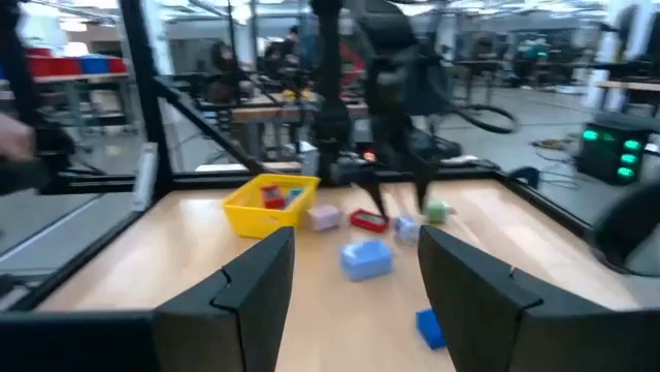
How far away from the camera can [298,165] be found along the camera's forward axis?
87.0 centimetres

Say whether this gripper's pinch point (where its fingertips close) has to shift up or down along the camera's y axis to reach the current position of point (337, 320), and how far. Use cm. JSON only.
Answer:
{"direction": "down", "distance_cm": 12.5}

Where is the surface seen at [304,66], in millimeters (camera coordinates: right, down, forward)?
(-145, -713, 2040)

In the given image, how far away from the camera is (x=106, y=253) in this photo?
1.610ft

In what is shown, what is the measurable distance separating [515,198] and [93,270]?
0.701 m

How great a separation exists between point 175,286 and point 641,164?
3.773 metres

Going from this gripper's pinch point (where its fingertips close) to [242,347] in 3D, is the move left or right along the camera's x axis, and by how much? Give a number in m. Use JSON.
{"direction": "left", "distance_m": 0.026}

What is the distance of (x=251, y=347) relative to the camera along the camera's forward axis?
2.58 inches

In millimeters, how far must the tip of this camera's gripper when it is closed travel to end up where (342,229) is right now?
433

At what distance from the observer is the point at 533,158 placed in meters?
3.632

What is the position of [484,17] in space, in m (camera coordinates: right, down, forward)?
(2.241, -2.396, 4.784)

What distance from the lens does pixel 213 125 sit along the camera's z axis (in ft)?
2.271

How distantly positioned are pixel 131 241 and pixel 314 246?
0.956 ft

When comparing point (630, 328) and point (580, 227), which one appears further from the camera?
point (580, 227)

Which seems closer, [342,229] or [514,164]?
[342,229]

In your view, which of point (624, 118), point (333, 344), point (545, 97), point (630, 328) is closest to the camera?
point (630, 328)

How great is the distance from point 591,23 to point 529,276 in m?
6.119

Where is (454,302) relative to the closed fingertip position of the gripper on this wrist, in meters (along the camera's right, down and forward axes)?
(0.020, 0.011, -0.027)

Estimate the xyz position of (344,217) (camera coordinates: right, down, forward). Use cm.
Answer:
(2.8, 5.8, 57.8)

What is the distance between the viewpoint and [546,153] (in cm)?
376.4

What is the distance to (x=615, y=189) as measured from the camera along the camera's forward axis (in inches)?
109.46

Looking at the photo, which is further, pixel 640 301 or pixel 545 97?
pixel 545 97

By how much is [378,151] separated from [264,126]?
65.57 inches

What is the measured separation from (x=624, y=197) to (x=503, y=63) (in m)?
5.493

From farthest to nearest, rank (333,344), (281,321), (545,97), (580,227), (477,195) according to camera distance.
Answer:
(545,97) → (477,195) → (580,227) → (333,344) → (281,321)

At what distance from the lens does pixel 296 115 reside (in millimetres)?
1926

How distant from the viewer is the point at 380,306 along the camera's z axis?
368mm
